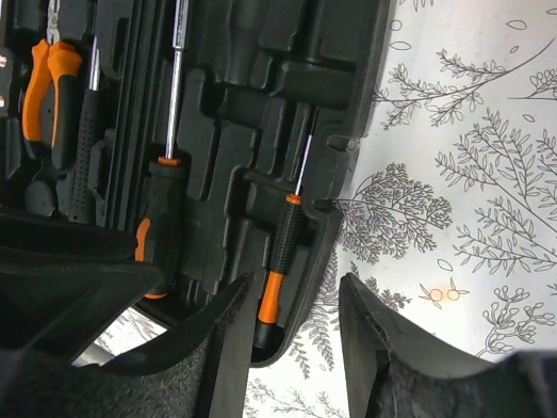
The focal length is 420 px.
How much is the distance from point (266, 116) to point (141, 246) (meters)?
About 0.120 m, straight-line.
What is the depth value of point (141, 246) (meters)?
Approximately 0.278 m.
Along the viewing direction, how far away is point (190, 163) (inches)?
10.7 in from the camera.
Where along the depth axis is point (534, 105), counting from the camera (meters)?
0.195 m.
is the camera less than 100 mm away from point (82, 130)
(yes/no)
No.
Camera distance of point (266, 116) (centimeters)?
It's 24.1 cm away.
